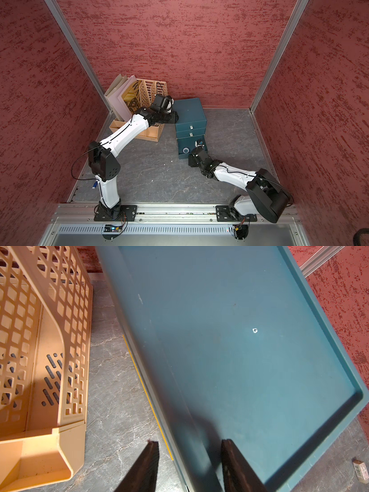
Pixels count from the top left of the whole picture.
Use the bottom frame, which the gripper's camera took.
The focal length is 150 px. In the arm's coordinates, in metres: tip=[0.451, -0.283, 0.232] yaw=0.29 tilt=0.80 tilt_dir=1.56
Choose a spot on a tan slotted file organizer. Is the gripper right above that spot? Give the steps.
Tan slotted file organizer: at (35, 345)
Where the gripper would land: (190, 447)
Error right in the image ≈ -0.219 m
Error up in the image ≈ 0.123 m
Image right, in the arm's axes = (cos(yaw), sin(yaw)) = (cos(0.29), sin(0.29)) = (0.958, 0.286)
Image up, in the arm's axes = (-sin(yaw), cos(yaw)) = (-0.286, 0.958)
Move = error right · image right + error up · image up = -0.219 · (0.958, 0.286) + 0.123 · (-0.286, 0.958) = (-0.245, 0.055) m
New position = tip + move = (0.451, -0.283) + (-0.245, 0.055) = (0.206, -0.228) m
Length of the move = √((-0.245)² + 0.055²) = 0.251 m
Lined up (within 0.02 m)? 0.251 ≥ 0.02, so no
